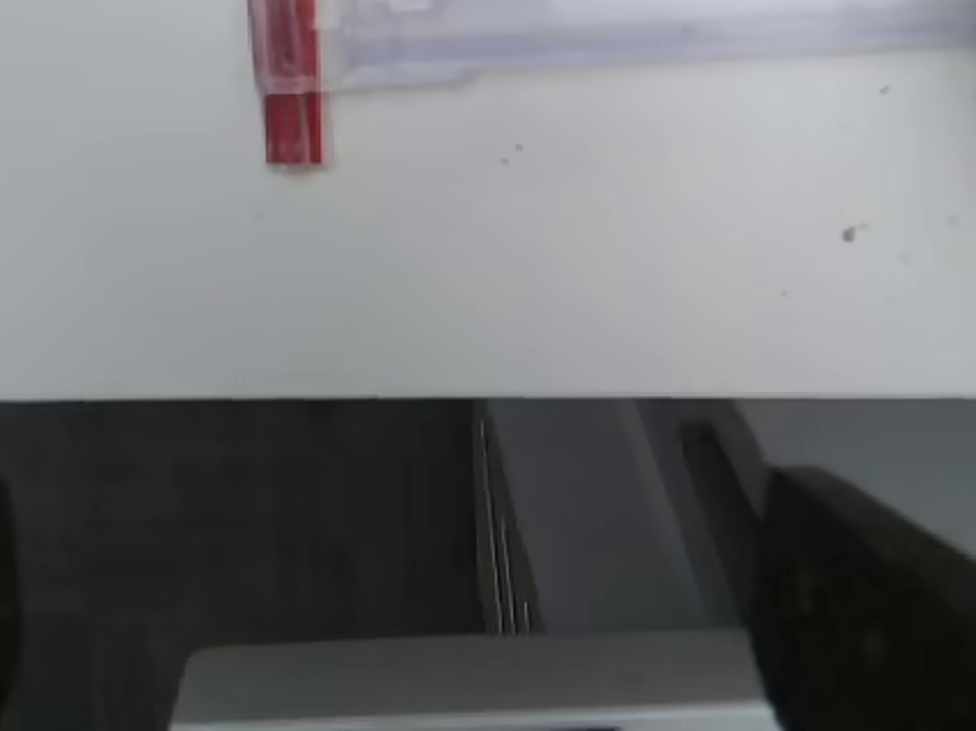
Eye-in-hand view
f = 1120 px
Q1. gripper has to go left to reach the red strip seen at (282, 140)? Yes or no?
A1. Yes.

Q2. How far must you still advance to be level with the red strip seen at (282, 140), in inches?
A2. 4 inches.

